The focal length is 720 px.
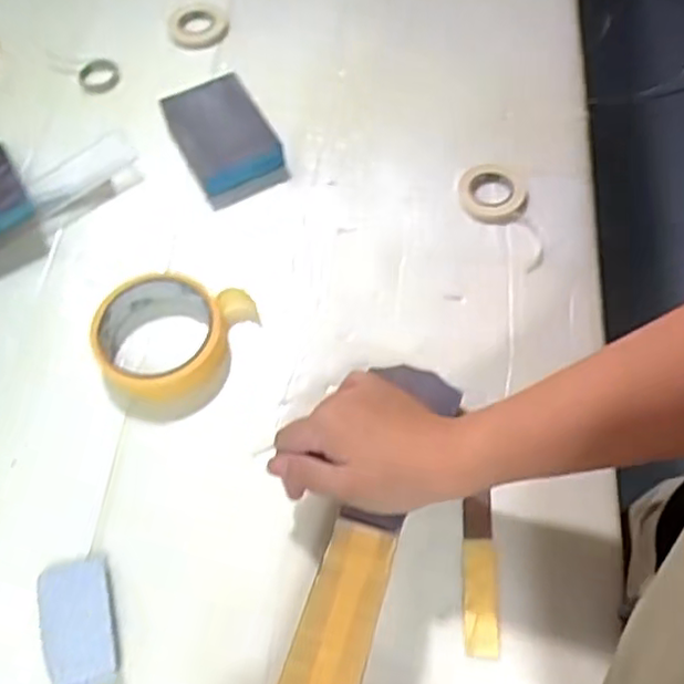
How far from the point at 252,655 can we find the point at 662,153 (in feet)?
5.095

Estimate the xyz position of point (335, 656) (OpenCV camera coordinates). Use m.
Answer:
(-0.003, 0.158, 0.361)

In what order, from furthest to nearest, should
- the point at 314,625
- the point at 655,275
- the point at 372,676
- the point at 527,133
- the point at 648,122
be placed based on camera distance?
the point at 655,275 > the point at 648,122 > the point at 527,133 > the point at 372,676 > the point at 314,625

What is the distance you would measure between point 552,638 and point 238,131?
1.409ft

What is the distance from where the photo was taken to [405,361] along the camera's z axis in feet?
1.685

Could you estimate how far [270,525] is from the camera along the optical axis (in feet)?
1.503

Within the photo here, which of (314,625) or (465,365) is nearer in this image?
(314,625)

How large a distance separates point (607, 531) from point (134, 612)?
0.959 feet

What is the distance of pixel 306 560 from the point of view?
44.6cm

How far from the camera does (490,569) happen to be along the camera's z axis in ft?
1.428

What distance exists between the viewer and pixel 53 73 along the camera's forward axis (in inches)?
25.98

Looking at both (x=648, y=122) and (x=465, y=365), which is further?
(x=648, y=122)

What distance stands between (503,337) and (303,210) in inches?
7.46

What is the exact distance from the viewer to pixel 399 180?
0.580m

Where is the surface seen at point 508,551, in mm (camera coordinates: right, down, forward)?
(102, 128, 440)

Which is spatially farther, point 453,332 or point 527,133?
point 527,133

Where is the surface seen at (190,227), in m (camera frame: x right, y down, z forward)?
(-0.119, -0.091, 0.569)

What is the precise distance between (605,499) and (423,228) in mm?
240

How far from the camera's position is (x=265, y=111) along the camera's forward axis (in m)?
0.615

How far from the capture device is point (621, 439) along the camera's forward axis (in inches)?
13.86

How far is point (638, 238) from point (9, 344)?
1.590 metres

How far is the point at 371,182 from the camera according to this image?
1.920ft

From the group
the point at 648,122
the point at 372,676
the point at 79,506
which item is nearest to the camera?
the point at 372,676
